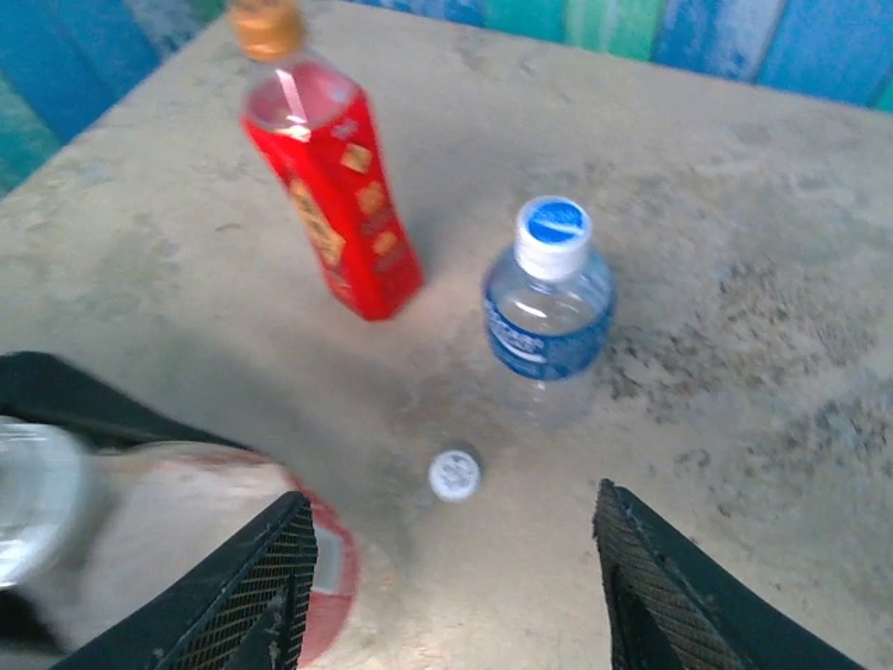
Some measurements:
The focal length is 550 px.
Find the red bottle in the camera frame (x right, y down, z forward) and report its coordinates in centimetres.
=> (-6.9, -10.6, 26.3)
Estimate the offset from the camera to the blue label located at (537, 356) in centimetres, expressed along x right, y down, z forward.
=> (4.4, 1.2, 26.7)
